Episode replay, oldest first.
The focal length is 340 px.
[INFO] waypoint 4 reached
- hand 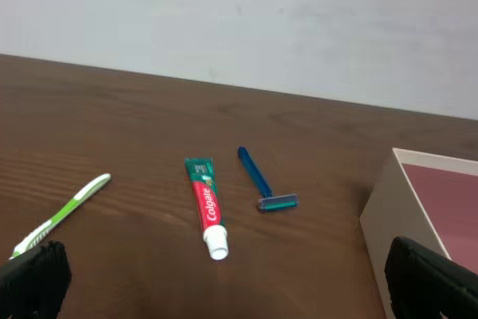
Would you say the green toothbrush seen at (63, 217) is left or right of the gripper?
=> To center on the green toothbrush seen at (63, 217), the arm must translate left.
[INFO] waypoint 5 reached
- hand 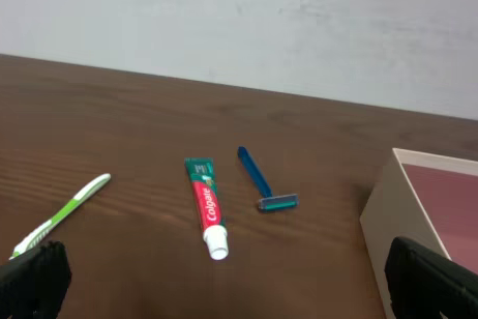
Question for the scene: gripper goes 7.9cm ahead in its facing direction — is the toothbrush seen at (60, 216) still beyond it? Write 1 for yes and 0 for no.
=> 1
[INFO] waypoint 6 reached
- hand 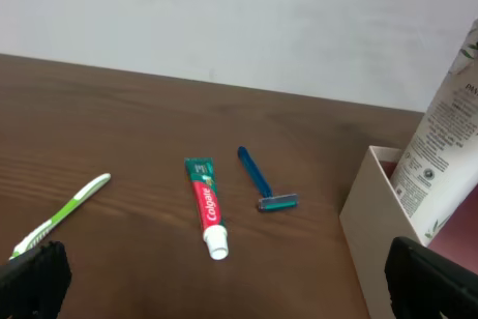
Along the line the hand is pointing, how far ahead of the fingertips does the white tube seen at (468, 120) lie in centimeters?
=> The forward distance from the fingertips along the gripper's pointing direction to the white tube seen at (468, 120) is 13.4cm.
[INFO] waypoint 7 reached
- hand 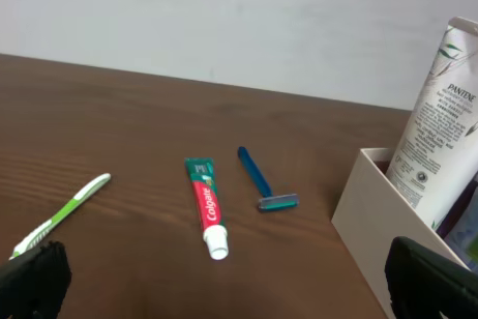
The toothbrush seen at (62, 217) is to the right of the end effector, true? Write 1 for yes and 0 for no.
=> 0
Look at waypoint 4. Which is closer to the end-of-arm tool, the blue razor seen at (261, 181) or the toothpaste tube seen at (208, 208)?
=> Of the two candidates, the blue razor seen at (261, 181) and the toothpaste tube seen at (208, 208), the one nearest the TCP is the toothpaste tube.
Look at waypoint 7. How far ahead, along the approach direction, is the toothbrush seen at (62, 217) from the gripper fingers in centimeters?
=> The gripper's remaining advance to be level with the toothbrush seen at (62, 217) is 17.6cm.
